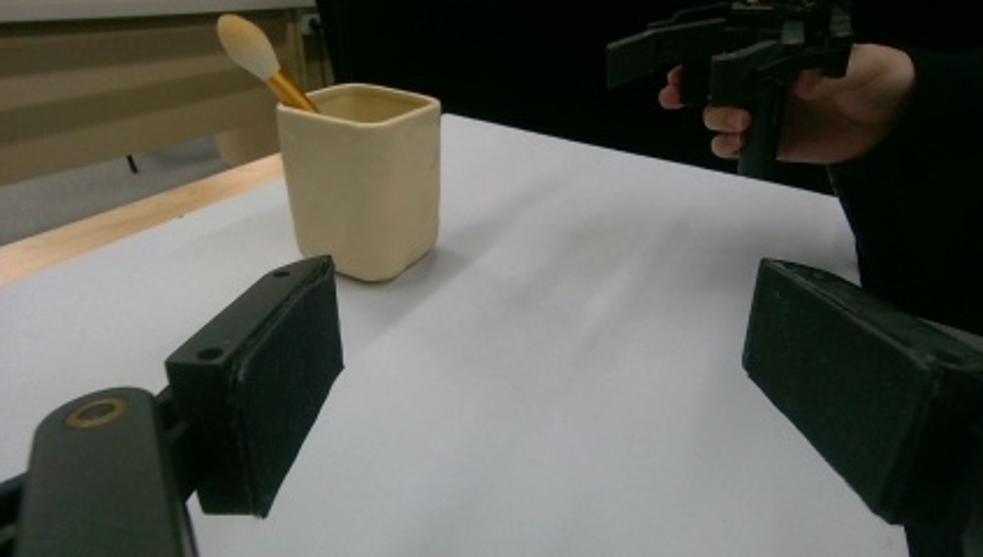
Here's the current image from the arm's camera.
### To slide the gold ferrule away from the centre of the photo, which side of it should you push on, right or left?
Right

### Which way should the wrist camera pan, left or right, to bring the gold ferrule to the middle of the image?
Left

